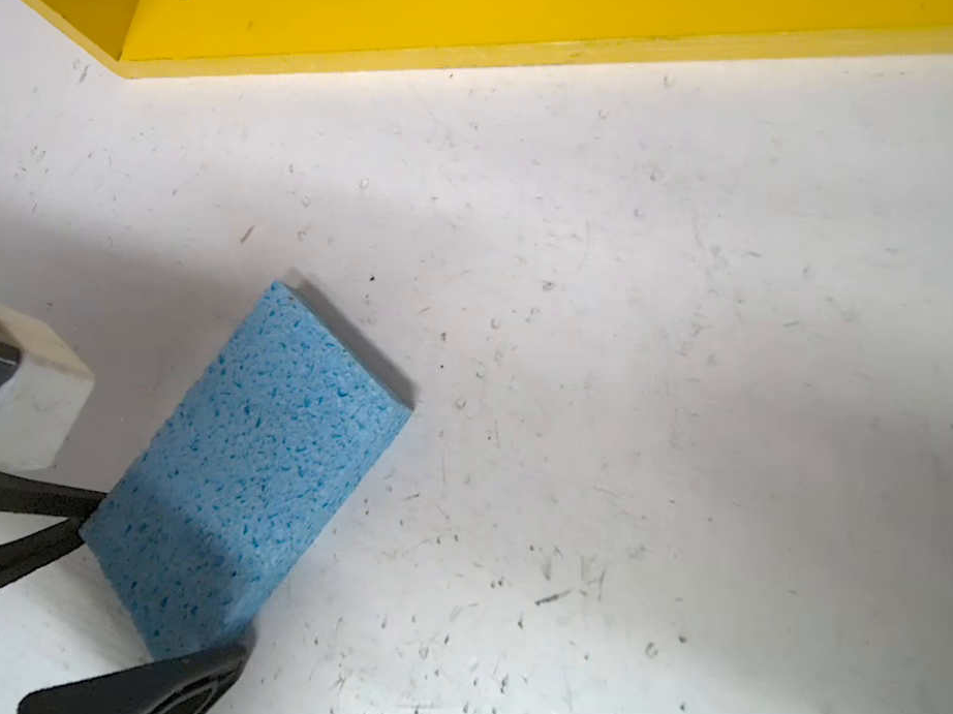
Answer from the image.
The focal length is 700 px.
Next: overall length of the light blue sponge at 270,440. [m] Tell me briefly. Answer: 0.119 m or so.
What's the distance from my viewpoint to the light blue sponge at 270,440? [m] Tell me briefly. Answer: About 0.244 m.
